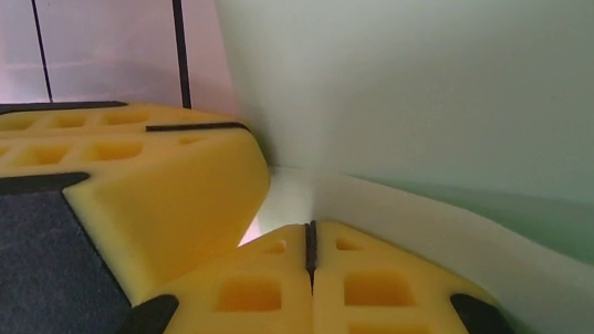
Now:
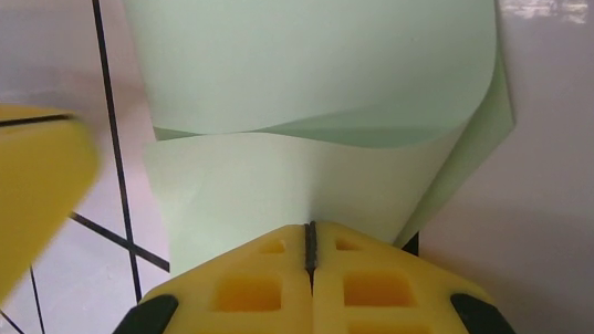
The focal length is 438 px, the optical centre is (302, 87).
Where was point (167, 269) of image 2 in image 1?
hidden
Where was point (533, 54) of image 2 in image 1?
out of view
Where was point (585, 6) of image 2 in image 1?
out of view
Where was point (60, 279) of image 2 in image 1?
hidden
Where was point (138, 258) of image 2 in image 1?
hidden
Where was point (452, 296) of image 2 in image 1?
on the gripper
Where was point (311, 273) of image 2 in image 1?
on the gripper
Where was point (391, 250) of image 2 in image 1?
on the gripper
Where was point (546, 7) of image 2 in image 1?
out of view
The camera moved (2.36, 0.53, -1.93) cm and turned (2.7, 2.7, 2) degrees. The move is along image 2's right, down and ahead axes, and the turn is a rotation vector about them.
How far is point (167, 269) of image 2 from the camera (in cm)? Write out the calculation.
In image 1: hidden, so can't triangulate
Depth ≈ 13.7 cm
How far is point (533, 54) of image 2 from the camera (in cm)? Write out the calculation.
In image 1: out of view, so can't triangulate
Depth ≈ 6.3 cm
